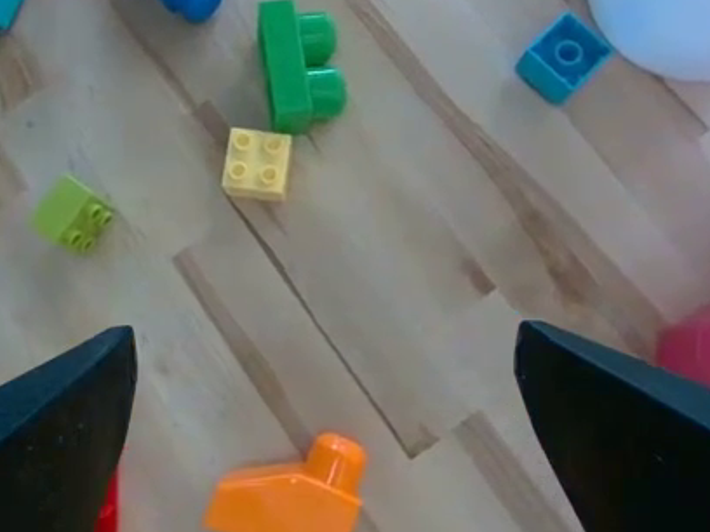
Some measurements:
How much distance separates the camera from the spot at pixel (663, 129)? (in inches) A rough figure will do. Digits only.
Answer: 13
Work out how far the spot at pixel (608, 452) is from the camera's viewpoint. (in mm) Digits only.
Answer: 88
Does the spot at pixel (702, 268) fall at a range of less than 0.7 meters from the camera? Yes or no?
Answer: yes
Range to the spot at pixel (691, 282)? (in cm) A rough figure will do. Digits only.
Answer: 31
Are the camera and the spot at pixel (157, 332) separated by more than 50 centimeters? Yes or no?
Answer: no
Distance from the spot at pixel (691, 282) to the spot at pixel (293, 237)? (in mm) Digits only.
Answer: 206
